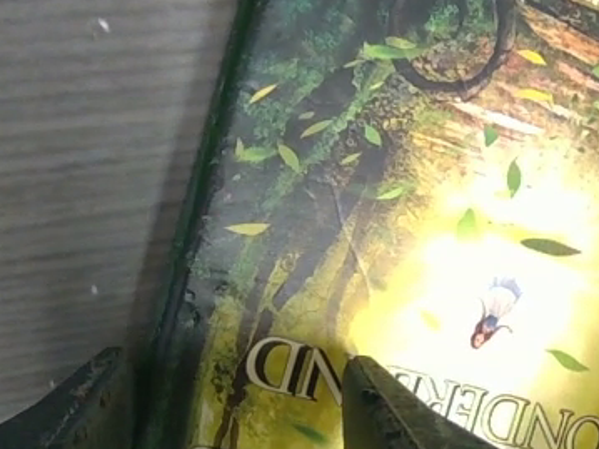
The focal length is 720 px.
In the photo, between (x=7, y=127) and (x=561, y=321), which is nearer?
(x=7, y=127)

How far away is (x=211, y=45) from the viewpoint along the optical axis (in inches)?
5.96

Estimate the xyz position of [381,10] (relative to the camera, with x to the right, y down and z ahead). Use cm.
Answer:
(1.7, -4.5, 15.8)

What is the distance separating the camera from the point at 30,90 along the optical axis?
0.139 m

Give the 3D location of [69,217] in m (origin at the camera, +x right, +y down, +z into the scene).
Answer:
(-0.046, -0.001, 0.143)

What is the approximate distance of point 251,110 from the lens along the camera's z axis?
151mm

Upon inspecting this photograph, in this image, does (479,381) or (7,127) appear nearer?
(7,127)

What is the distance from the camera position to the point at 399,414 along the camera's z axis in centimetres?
10.6

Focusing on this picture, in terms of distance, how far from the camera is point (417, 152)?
162mm

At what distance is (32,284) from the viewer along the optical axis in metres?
0.140

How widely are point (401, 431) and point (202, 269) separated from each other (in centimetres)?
6.2

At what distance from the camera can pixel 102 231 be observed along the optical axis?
0.145 metres

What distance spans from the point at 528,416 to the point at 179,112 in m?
0.108

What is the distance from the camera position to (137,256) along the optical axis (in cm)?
14.8

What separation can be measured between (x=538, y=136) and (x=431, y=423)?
9.1cm

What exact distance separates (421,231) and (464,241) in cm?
1.1

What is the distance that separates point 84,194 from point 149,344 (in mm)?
34

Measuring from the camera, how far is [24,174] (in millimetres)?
139

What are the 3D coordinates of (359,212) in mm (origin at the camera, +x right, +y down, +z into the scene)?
(12, -2, 157)

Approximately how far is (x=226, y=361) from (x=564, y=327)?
3.30 inches

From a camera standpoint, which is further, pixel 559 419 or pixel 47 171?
pixel 559 419
